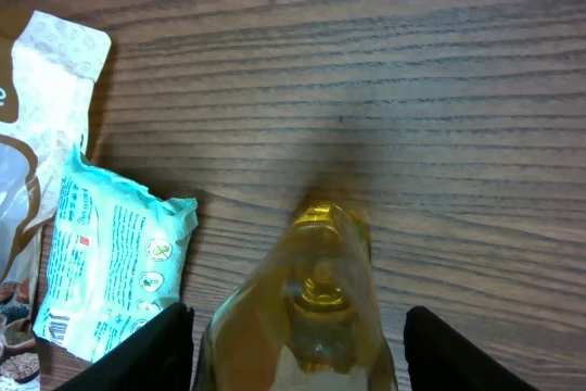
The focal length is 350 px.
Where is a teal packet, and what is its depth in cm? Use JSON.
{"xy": [122, 229], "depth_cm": 17.2}
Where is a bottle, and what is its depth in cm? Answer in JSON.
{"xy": [293, 336], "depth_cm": 7.2}
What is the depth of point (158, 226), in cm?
16.6
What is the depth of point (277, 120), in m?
0.19
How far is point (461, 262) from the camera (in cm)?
18.5
